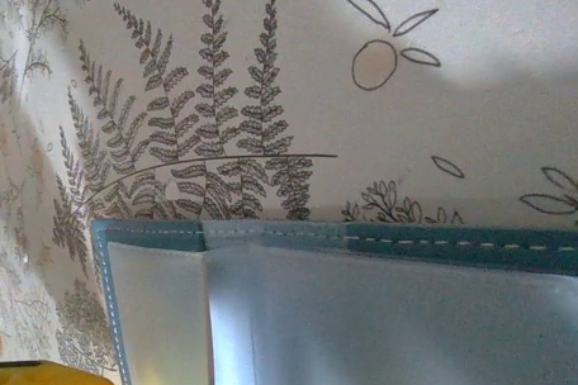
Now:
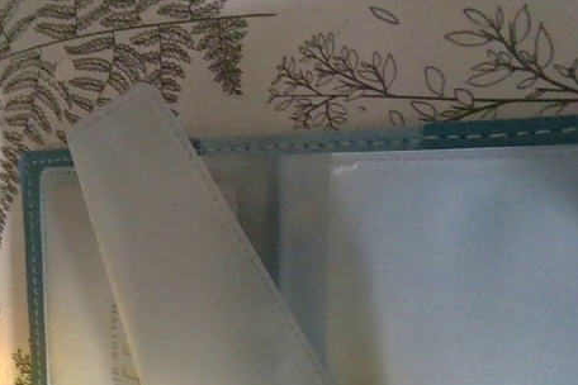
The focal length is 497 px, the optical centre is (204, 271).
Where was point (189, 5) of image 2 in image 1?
[261, 140]
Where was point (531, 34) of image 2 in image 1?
out of view
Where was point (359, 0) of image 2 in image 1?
[419, 148]
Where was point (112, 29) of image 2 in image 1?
[203, 158]
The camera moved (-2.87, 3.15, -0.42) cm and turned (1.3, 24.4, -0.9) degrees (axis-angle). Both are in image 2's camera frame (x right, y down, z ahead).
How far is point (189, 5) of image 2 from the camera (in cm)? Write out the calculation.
Match in image 1: (261, 140)
Lens distortion: small
With the camera's turn undone = (261, 140) rotated by (-1.3, -24.4, 0.9) degrees = (46, 146)
Disparity in x = 46 - 189 = -143 px
Pixels from centre = 46 - 204 = -158 px
Depth = (focal length · move right - pixels from centre · move ahead) / disparity = (497 · (-2.87) - (-158) · (-0.42)) / (-143) = (-1426.39 - 66.36) / (-143) = -1492.75 / (-143) = 10.4 cm
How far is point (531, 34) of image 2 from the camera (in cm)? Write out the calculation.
Match in image 1: out of view, so can't triangulate
Depth ≈ 7.6 cm
